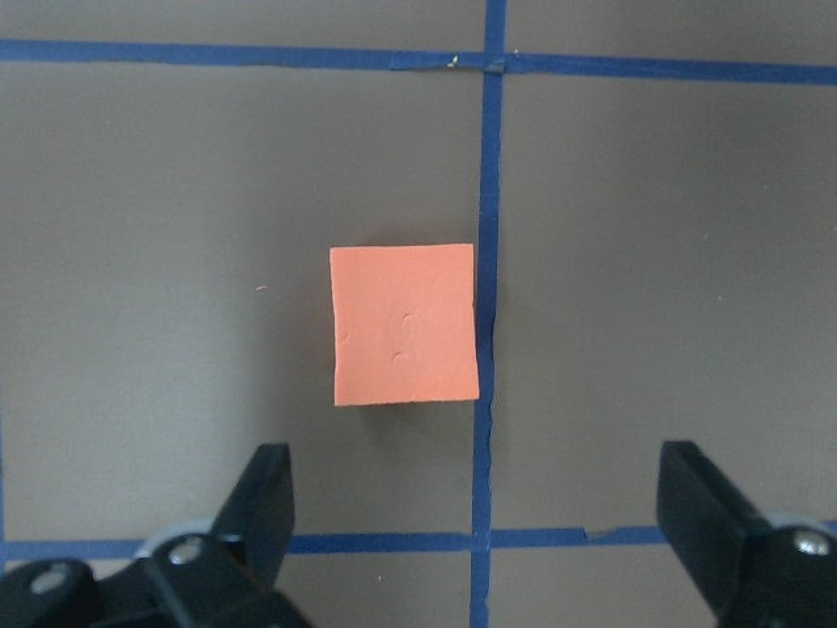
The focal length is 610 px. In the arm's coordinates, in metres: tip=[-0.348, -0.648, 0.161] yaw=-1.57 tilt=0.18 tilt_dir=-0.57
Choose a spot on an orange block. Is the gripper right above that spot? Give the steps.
Orange block: at (406, 347)
Spot straight below the gripper: (442, 397)
Gap right in the picture ≈ -0.014 m
Gap up in the picture ≈ 0.020 m
Picture right, in the arm's axes = (cos(yaw), sin(yaw)) = (cos(-1.57), sin(-1.57)) = (0.001, -1.000)
Picture up, in the arm's axes = (-sin(yaw), cos(yaw)) = (1.000, 0.001)
Move = gap right * picture right + gap up * picture up = -0.014 * (0.001, -1.000) + 0.020 * (1.000, 0.001) = (0.020, 0.014) m
New position = tip + move = (-0.348, -0.648) + (0.020, 0.014) = (-0.328, -0.634) m
Length of the move = sqrt(0.020^2 + 0.014^2) = 0.024 m
Lined up (within 0.02 m)? 0.024 >= 0.02, so no
